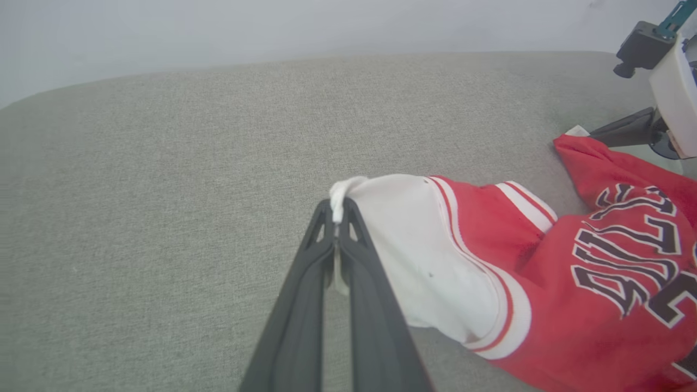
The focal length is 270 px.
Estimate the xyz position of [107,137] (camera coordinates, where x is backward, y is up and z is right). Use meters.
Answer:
(-0.263, 0.051, -0.247)

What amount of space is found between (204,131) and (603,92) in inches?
21.87

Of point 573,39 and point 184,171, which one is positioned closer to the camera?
point 184,171

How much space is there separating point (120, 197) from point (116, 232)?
3.4 cm

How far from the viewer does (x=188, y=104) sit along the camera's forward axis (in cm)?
29.6

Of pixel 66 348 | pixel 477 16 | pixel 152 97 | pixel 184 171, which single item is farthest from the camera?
pixel 477 16

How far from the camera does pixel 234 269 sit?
19.7 cm

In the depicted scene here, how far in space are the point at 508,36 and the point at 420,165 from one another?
58.2 cm

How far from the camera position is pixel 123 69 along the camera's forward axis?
486mm

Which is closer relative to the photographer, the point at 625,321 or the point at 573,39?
the point at 625,321

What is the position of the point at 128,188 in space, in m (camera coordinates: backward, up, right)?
(-0.228, -0.001, -0.193)

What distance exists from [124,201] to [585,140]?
0.450 meters

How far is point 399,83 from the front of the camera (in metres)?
0.345

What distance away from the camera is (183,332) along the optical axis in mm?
173

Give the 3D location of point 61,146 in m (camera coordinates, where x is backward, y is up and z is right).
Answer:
(-0.254, 0.042, -0.290)

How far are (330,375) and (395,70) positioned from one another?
1.163 ft

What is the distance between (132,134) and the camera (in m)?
0.265

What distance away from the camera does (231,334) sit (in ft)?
0.575

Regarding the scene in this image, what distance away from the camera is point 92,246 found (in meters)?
0.199

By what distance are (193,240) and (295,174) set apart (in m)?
0.100

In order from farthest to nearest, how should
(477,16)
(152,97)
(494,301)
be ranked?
(477,16)
(152,97)
(494,301)

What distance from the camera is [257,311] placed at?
0.184 metres

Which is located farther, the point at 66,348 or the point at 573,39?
the point at 573,39
